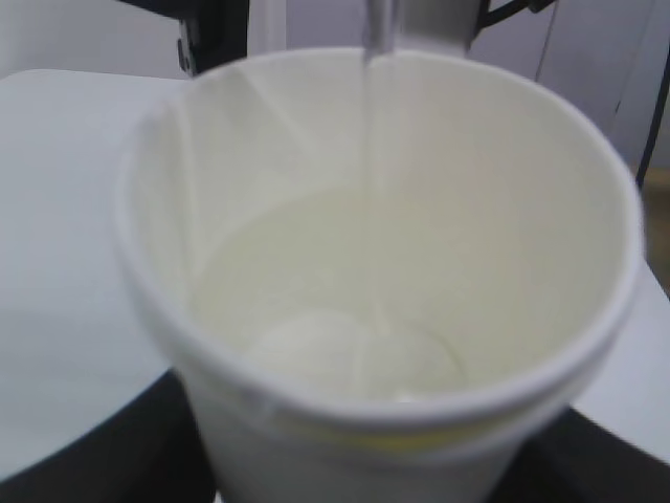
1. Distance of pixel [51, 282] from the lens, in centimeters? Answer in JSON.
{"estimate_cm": 26.5}
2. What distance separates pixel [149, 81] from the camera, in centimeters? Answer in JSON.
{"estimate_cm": 52.5}
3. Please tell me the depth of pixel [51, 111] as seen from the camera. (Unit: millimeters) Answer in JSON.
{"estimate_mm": 448}
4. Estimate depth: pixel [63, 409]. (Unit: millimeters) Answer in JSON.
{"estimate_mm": 204}
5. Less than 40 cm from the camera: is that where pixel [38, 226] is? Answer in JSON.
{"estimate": true}
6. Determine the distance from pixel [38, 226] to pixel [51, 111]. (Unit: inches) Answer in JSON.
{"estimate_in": 7.4}
